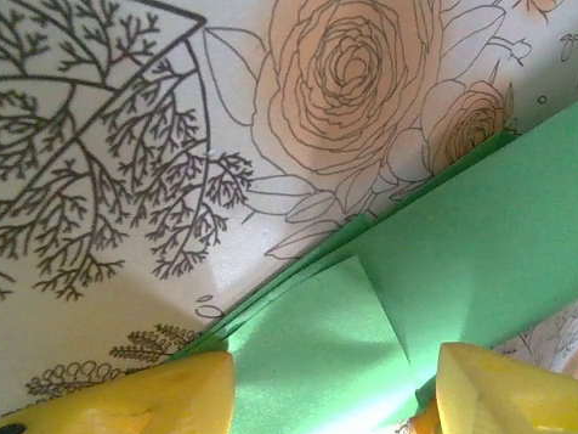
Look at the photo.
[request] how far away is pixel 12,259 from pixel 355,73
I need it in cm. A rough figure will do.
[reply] 6cm
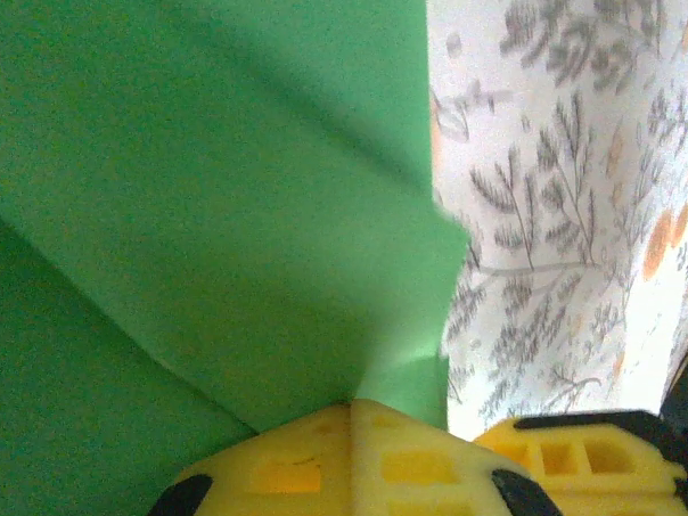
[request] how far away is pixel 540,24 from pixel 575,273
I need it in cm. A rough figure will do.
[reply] 9cm
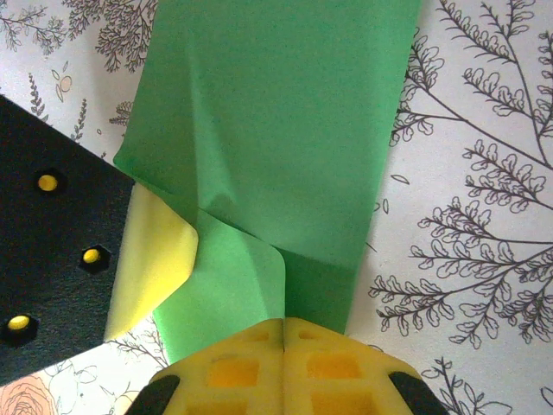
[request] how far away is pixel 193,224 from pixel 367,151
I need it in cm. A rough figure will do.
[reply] 6cm
